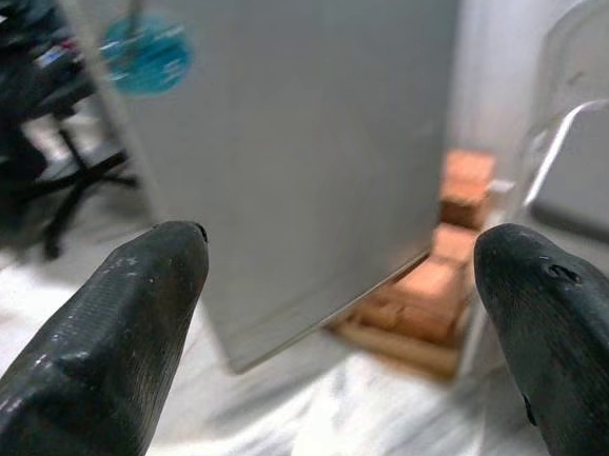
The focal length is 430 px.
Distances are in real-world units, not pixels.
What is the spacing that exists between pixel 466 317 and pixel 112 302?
832mm

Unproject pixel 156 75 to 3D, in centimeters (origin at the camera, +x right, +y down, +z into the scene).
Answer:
(-12.4, -12.8, 36.1)

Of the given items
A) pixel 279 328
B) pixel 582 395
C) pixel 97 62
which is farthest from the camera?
pixel 279 328

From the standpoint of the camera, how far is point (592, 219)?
1.750ft

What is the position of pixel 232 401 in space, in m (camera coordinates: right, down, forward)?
(-0.144, 0.347, 0.862)

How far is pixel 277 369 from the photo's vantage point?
2.948 feet

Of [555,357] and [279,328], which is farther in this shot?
[279,328]

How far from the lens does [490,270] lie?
0.296 ft

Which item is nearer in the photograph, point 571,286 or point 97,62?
point 571,286

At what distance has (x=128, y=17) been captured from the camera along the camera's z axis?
326 millimetres

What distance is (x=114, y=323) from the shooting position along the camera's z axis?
6.2 cm

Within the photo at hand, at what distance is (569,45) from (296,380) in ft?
2.38

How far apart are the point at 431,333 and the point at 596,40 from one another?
568 millimetres

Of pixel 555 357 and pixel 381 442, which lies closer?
pixel 555 357

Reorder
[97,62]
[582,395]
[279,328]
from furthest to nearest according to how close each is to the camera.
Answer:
[279,328] > [97,62] > [582,395]

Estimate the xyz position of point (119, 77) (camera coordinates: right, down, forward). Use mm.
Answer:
(-148, -120, 344)

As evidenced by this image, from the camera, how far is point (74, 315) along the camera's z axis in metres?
0.06

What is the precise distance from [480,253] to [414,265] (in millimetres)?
752

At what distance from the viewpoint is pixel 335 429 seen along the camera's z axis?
0.80 meters

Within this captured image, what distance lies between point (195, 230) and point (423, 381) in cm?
83.9

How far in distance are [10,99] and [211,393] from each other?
2.575ft

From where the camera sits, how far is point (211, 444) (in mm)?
808

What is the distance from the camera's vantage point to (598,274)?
0.243ft
